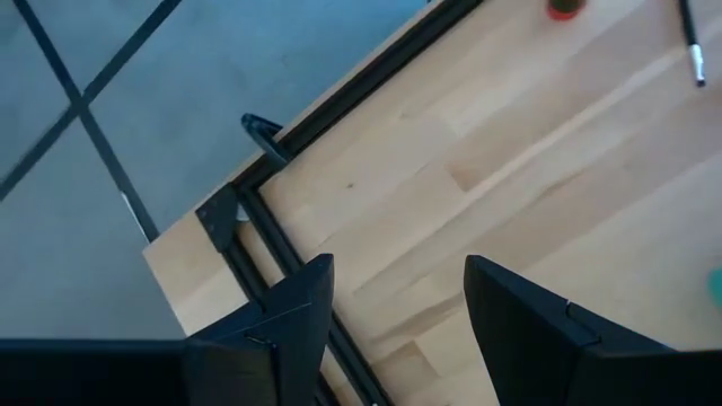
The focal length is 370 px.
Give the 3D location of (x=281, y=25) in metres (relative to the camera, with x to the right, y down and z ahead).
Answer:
(-0.311, -0.681, 1.362)

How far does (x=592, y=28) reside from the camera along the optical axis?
337mm

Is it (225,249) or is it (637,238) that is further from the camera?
(225,249)

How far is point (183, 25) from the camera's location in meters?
1.494

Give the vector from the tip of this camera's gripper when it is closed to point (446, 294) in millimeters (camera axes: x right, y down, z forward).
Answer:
(74, 71, 264)

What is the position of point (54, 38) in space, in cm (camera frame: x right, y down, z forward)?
(-147.1, -79.8, 171.7)

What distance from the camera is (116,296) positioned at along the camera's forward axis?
158.9cm

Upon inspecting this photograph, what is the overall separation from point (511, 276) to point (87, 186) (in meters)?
2.032

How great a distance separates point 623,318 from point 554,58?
9.86 inches

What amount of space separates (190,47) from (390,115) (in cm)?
143.2

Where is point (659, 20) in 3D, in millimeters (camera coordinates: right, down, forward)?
(263, -166, 322)

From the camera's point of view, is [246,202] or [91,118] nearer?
[246,202]

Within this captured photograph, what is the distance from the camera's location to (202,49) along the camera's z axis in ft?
4.806

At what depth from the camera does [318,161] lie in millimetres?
414

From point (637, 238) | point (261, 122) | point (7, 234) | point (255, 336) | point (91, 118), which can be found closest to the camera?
point (255, 336)

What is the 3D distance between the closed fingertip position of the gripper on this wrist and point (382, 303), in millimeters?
296

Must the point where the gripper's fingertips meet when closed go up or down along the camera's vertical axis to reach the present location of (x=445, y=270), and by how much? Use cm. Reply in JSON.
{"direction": "down", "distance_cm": 4.6}

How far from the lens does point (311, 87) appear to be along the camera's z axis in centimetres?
132.9

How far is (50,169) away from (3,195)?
0.336 m

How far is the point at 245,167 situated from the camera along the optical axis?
16.61 inches

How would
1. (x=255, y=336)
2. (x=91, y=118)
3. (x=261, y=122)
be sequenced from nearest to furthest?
(x=255, y=336), (x=261, y=122), (x=91, y=118)

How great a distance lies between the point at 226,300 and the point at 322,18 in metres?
1.183

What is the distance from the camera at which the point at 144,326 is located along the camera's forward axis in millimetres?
1544

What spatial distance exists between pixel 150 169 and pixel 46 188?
2.093 feet

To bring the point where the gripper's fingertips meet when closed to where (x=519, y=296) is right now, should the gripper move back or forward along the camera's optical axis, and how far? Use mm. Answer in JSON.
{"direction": "back", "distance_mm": 34}

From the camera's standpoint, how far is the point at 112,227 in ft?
5.260

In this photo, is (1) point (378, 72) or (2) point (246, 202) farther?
(2) point (246, 202)
